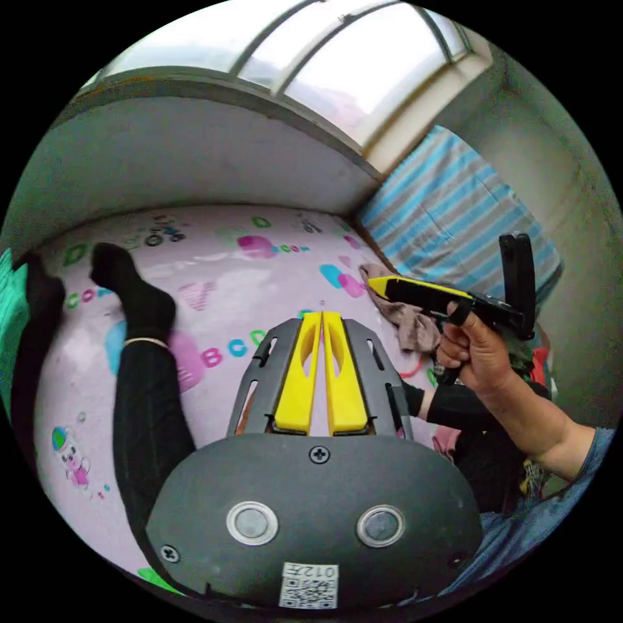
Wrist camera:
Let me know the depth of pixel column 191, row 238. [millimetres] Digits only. 464
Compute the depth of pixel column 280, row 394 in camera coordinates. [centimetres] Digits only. 7.3
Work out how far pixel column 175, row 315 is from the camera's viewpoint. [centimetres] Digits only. 33.0
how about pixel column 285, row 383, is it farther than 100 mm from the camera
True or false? false
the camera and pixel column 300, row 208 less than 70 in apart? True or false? true
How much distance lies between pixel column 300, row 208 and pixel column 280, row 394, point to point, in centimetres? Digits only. 107.5
